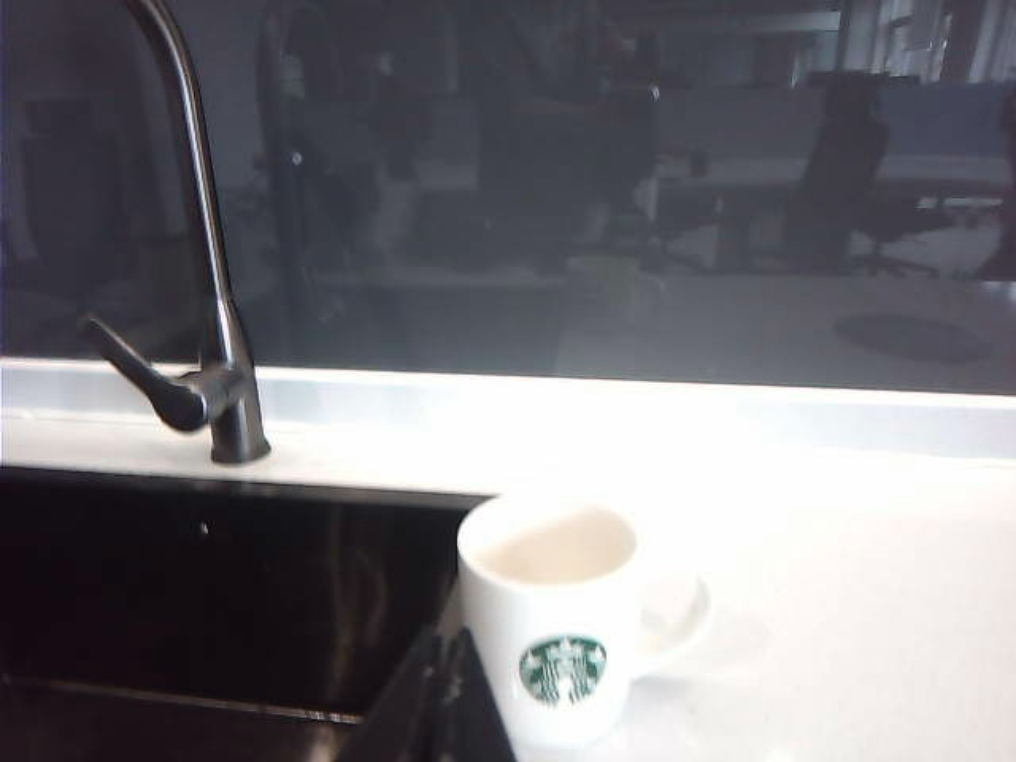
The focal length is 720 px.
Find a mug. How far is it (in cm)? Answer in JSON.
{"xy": [551, 575], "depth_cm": 38.1}
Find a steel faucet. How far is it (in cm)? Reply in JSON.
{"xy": [216, 396], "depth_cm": 55.6}
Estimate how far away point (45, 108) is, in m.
0.616
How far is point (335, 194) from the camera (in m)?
0.613
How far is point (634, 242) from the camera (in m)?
0.597
